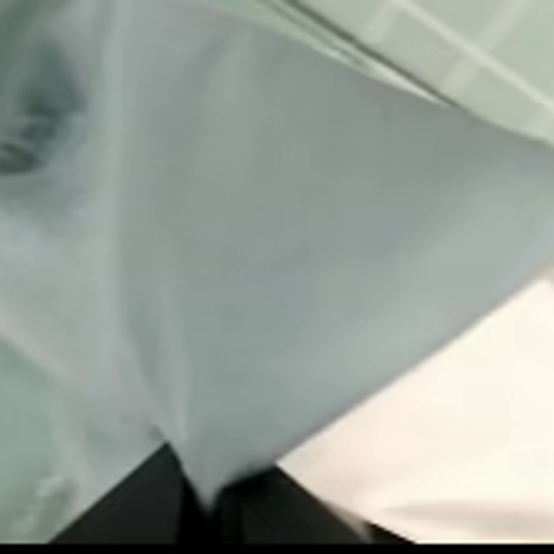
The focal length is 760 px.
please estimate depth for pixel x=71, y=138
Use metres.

Around 0.410 m

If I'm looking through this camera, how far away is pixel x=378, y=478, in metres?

Around 0.497 m

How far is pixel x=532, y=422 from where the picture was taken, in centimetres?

Around 49.2 cm

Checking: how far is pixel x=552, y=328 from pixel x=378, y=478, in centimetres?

Around 14.1 cm

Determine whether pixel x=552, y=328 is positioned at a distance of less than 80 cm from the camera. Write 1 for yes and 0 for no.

1

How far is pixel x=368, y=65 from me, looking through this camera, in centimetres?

Around 41.9 cm

